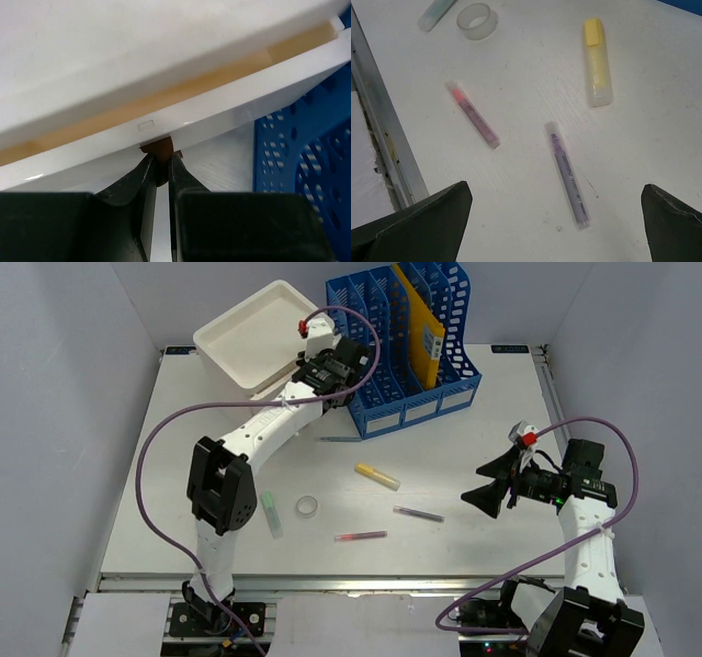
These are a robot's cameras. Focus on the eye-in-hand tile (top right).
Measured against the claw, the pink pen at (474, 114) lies left.
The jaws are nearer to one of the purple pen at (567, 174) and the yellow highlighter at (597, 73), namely the purple pen.
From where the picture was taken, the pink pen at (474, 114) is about 383 mm away.
